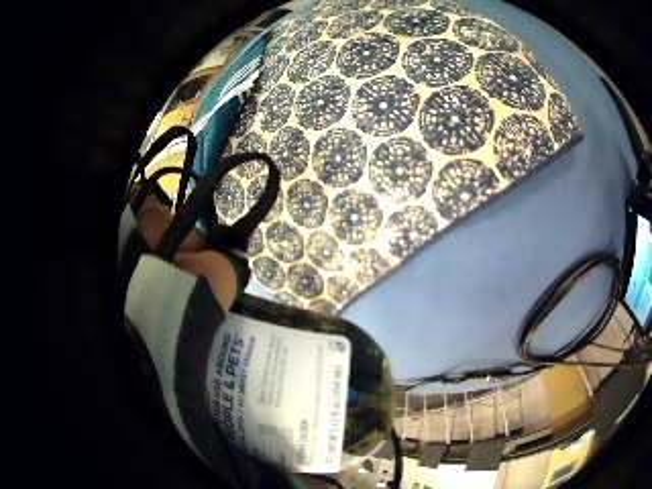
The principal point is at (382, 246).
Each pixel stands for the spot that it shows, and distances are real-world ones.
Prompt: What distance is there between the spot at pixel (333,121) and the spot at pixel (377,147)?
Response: 5.4 centimetres or so.

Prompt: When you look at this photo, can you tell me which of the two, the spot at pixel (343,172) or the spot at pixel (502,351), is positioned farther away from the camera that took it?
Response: My answer is the spot at pixel (502,351).

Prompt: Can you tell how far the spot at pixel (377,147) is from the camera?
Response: The depth is 12.9 centimetres.

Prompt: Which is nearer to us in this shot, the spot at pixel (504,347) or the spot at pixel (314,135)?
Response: It's the spot at pixel (314,135).

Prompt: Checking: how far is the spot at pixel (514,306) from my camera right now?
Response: Roughly 15.5 centimetres from the viewpoint.

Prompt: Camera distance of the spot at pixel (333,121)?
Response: Around 12.4 centimetres.

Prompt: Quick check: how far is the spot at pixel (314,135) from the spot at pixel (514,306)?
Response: roughly 29.5 centimetres

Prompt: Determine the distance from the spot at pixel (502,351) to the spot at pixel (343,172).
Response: 33.2 centimetres or so.

